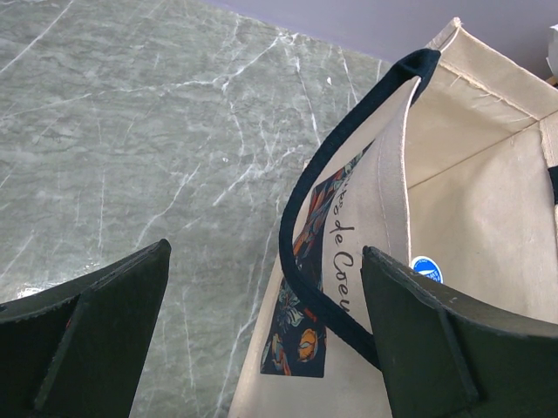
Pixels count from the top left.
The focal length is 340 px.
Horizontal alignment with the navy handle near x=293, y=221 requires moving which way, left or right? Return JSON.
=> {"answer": "right"}
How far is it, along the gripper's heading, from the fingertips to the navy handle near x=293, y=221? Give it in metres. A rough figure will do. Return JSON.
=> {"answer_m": 0.09}
